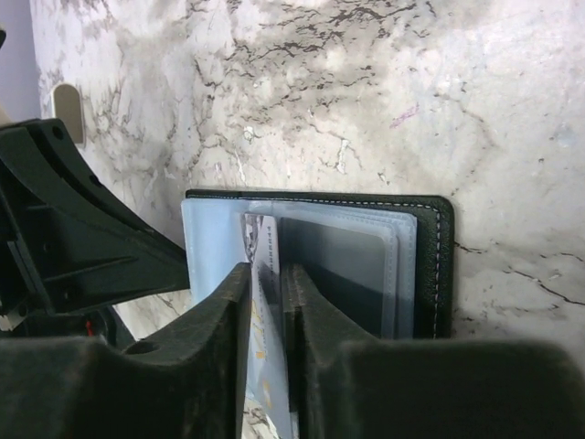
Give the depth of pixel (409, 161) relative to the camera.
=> I'd say 119 millimeters.
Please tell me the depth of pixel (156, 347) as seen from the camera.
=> Estimated at 73 millimeters.
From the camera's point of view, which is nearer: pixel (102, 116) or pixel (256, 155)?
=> Going with pixel (256, 155).
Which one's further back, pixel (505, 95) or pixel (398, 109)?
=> That's pixel (398, 109).
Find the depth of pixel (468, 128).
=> That's 104 millimeters.
